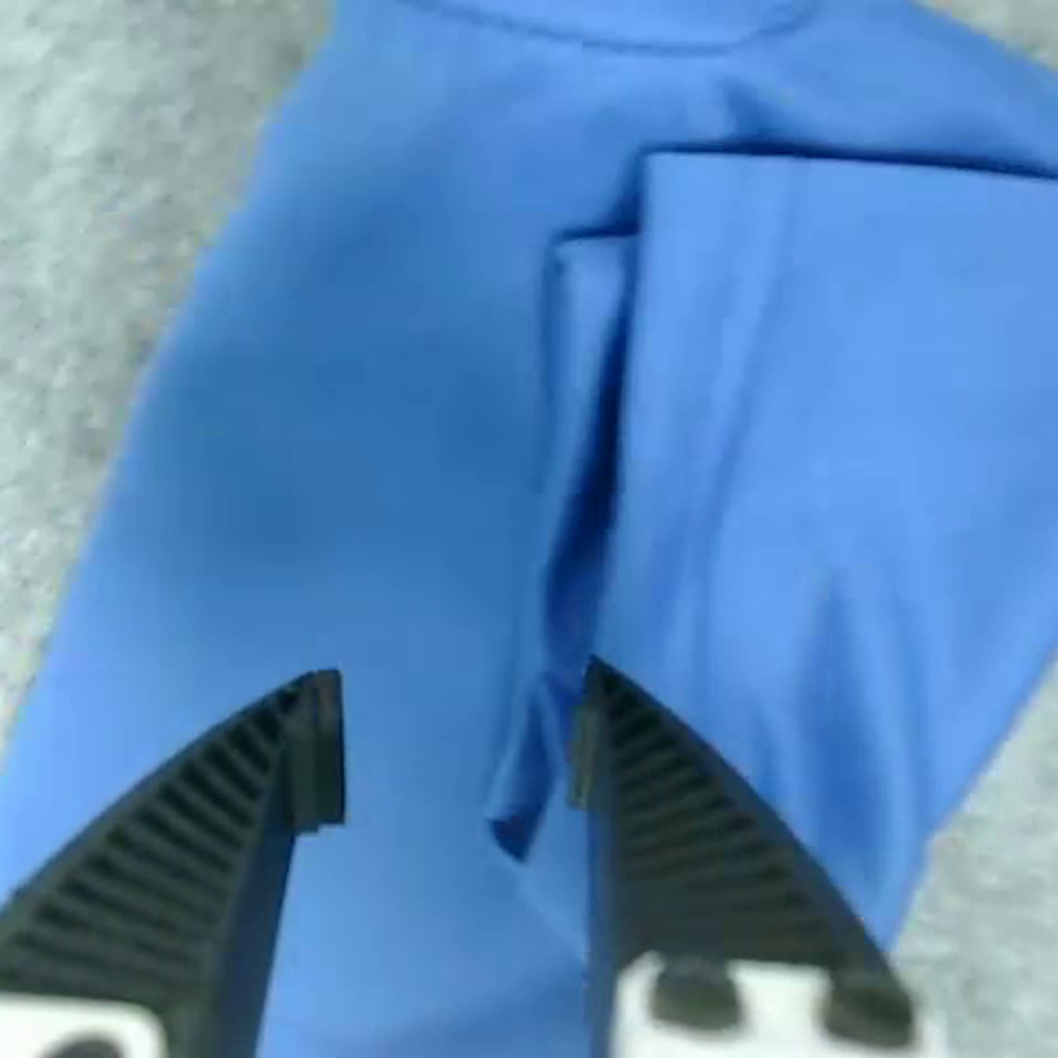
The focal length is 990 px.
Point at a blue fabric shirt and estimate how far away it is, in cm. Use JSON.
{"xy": [662, 336], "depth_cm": 12.1}
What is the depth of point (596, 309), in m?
0.125
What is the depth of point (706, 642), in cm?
13.3
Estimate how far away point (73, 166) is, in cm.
16.1
